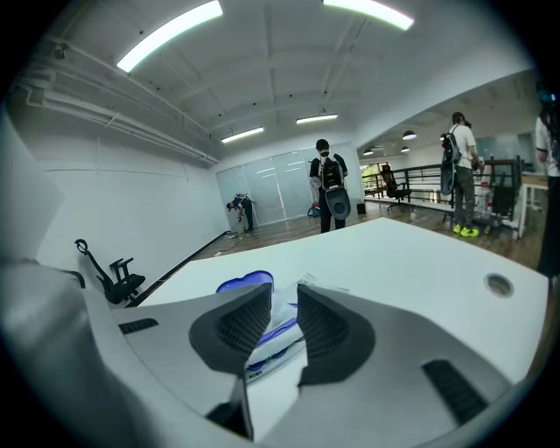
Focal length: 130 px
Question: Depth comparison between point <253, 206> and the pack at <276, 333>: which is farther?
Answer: Point <253, 206> is the farther one.

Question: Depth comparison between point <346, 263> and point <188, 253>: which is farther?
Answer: Point <188, 253> is the farther one.

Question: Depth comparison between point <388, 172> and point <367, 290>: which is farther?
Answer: Point <388, 172> is the farther one.

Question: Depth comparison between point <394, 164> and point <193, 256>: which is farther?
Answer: Point <394, 164> is the farther one.

